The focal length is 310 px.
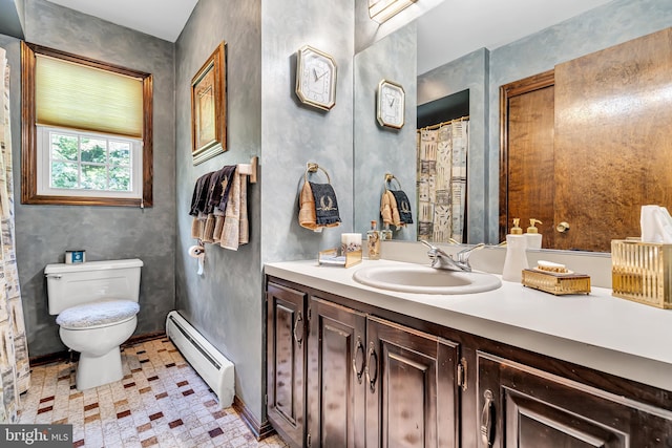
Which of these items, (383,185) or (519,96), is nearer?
(519,96)

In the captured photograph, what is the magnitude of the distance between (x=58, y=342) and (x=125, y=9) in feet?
8.39

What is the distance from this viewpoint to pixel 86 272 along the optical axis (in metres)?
2.26

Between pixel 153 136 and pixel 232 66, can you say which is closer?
pixel 232 66

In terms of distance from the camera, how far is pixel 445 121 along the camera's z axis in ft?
4.76

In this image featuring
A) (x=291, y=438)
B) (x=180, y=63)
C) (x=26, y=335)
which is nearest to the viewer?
(x=291, y=438)

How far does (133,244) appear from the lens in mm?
2613

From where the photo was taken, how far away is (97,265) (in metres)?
2.29

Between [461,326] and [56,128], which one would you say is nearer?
[461,326]

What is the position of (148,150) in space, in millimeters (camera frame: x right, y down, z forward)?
(-1613, -633, 2666)

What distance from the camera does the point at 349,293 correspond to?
1057 mm

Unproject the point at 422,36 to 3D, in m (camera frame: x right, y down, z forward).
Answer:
(0.43, -0.94, 1.55)

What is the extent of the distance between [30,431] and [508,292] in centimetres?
212

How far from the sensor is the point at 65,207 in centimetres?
235

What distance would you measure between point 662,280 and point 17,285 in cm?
297

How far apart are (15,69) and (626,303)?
11.6 ft

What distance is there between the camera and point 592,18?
3.33 ft

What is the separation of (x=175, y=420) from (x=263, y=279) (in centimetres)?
92

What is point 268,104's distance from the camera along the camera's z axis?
5.04ft

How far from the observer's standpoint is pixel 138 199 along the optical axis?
104 inches

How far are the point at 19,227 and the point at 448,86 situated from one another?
116 inches

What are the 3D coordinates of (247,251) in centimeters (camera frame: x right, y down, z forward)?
(-47, 15, 166)

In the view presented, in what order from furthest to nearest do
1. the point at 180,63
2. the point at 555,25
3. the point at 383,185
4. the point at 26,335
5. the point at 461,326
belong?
the point at 180,63 → the point at 26,335 → the point at 383,185 → the point at 555,25 → the point at 461,326
